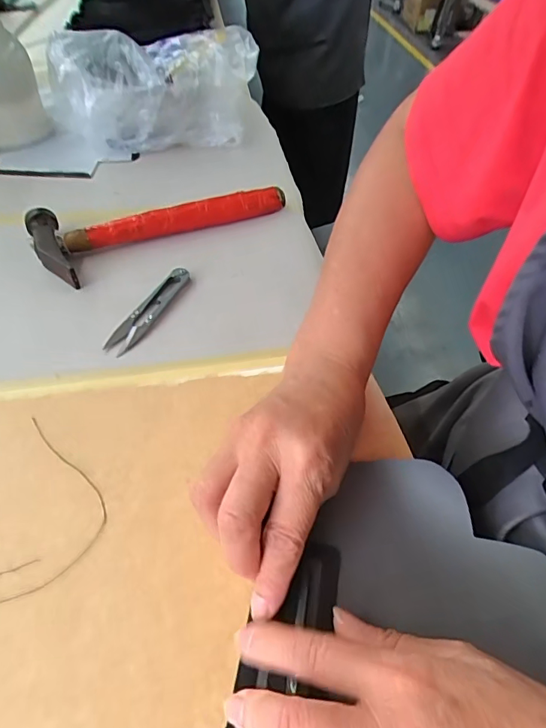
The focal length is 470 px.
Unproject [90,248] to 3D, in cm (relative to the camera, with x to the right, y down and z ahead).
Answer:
(-16.8, -10.6, 43.1)

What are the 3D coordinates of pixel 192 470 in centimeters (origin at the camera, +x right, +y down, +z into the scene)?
(-5.2, 6.8, 30.1)

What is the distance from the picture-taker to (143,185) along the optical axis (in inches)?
22.78

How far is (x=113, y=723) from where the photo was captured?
0.716ft

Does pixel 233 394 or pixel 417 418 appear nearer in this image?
pixel 233 394

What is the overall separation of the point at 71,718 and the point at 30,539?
94 mm

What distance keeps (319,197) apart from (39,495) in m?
1.43

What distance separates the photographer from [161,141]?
0.55m

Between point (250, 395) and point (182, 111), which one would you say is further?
point (182, 111)

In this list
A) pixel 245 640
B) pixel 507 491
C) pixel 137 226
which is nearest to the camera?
pixel 245 640

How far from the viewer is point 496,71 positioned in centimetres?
26.3

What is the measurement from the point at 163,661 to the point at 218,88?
56.0 cm

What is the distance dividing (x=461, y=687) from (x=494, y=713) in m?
0.01

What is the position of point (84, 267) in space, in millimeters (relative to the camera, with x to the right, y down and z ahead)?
(-168, -86, 419)

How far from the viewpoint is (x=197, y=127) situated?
1.818ft

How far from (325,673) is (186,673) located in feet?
0.25

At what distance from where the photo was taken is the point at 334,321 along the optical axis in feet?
1.02

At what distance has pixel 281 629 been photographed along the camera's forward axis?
0.23m

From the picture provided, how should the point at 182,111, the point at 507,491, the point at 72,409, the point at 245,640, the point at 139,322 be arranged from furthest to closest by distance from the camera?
1. the point at 182,111
2. the point at 139,322
3. the point at 72,409
4. the point at 507,491
5. the point at 245,640

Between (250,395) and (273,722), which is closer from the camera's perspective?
(273,722)

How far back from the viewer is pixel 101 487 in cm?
29.1

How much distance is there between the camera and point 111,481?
0.29 meters

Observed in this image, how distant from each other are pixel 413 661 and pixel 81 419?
24.2 centimetres
